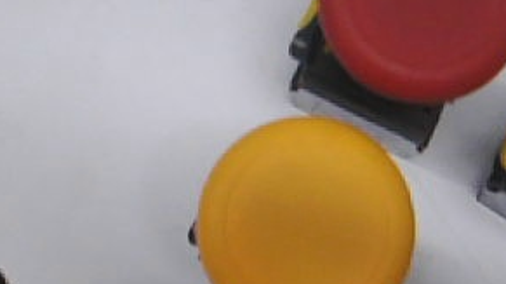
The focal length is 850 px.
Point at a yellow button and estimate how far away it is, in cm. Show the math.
Position in the image: (306, 227)
Opposite edges: (197, 229), (414, 229)
Size in pixels = 414 - 197 = 217 px
Actual size ~ 3.8 cm
Distance from the camera = focal length * actual size / size in pixels = 850 * 3.8 / 217 = 14.9 cm
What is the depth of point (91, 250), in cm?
22.0
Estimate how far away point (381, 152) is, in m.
0.152
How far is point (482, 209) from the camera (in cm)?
22.5
